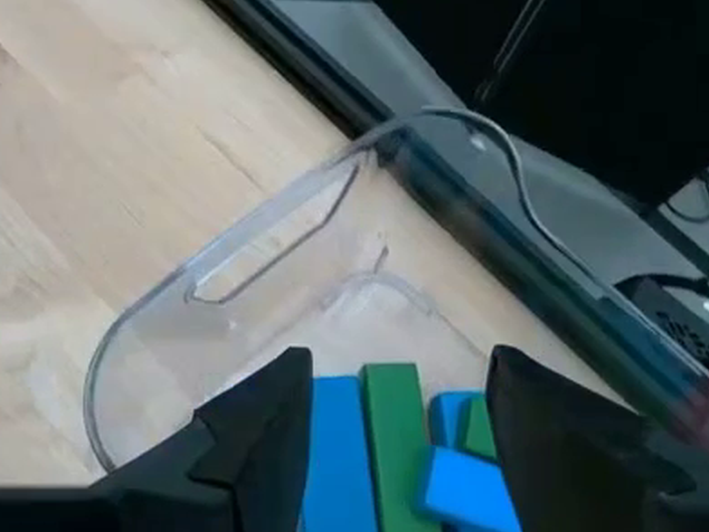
Comparing how far the spot at pixel (x=480, y=418) and the spot at pixel (x=344, y=342) are from the camera, the farther is the spot at pixel (x=344, y=342).
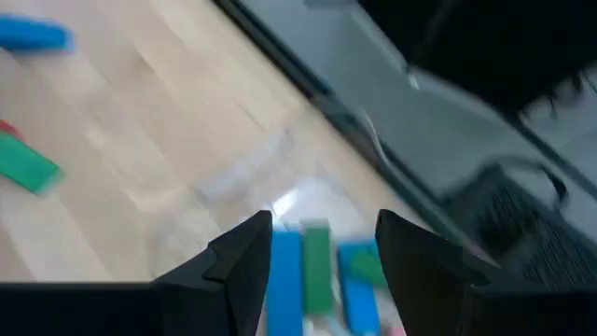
Comparing how far the spot at pixel (x=110, y=245) and the spot at pixel (x=395, y=217) are from the camera, the farther is the spot at pixel (x=110, y=245).
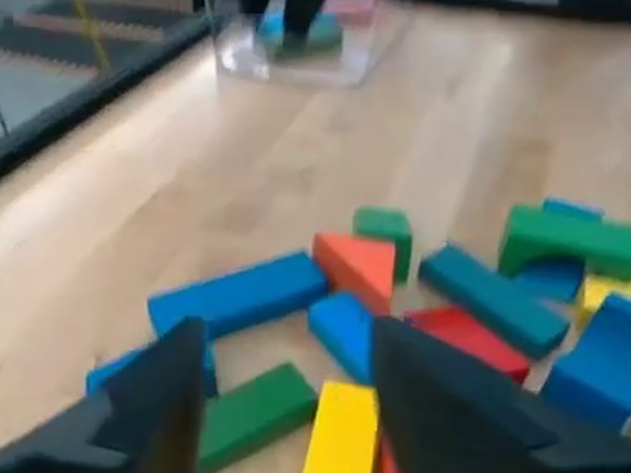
Comparing how far the spot at pixel (x=37, y=241) and the spot at pixel (x=317, y=103) are from the camera, the farther is the spot at pixel (x=317, y=103).
